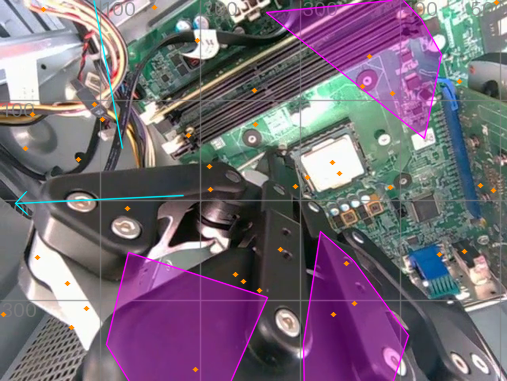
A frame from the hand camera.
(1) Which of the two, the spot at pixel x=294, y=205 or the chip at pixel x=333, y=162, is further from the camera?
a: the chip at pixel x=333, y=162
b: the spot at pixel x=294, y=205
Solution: a: the chip at pixel x=333, y=162
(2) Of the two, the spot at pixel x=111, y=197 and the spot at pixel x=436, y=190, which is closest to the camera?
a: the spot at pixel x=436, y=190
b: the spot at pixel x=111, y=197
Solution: b: the spot at pixel x=111, y=197
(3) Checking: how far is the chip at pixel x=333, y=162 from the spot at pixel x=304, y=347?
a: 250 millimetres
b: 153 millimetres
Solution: b: 153 millimetres
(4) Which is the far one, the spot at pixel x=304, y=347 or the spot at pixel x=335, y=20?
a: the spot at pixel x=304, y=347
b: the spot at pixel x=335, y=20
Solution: b: the spot at pixel x=335, y=20
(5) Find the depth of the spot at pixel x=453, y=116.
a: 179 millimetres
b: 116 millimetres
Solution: a: 179 millimetres
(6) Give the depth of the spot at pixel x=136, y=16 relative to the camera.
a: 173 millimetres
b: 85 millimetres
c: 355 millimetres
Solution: a: 173 millimetres
